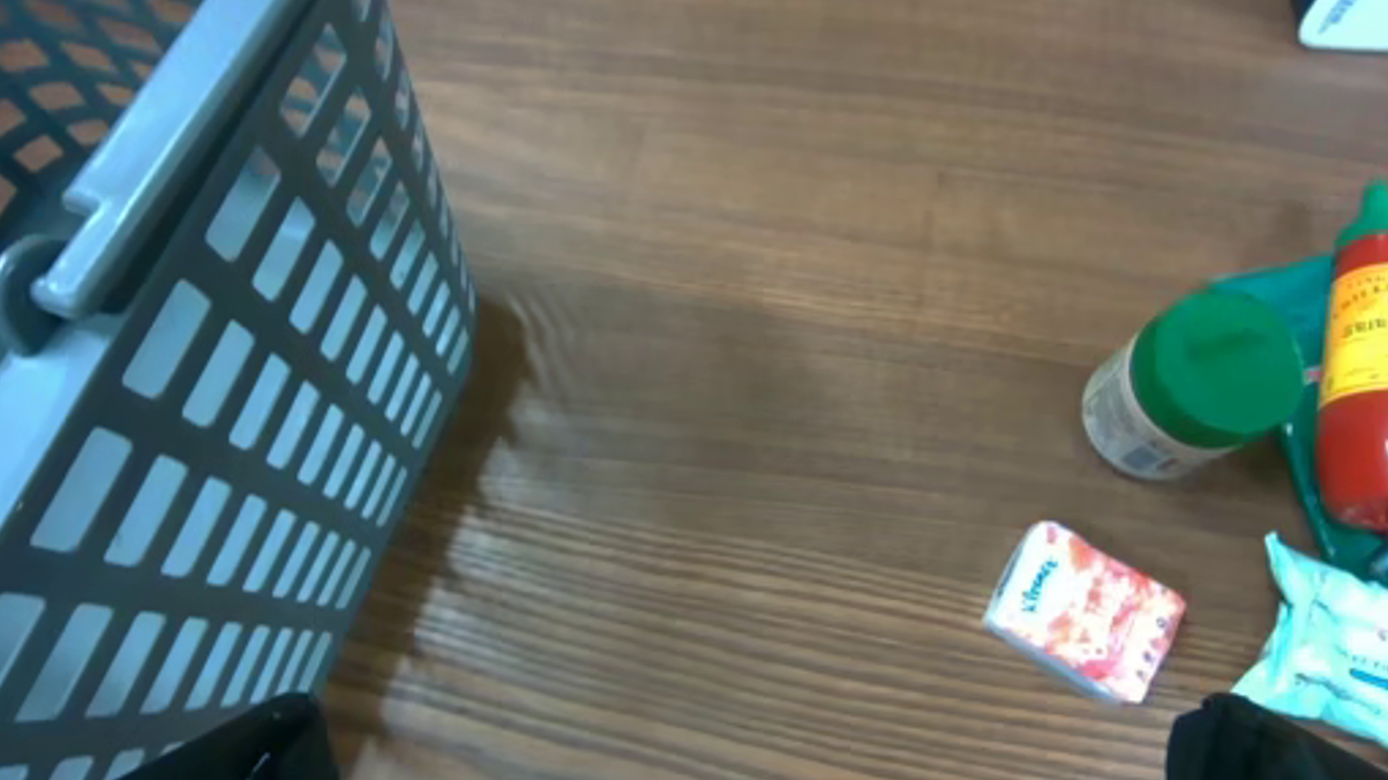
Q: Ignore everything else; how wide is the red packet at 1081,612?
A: 7.6 cm
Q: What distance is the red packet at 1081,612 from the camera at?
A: 39.5 cm
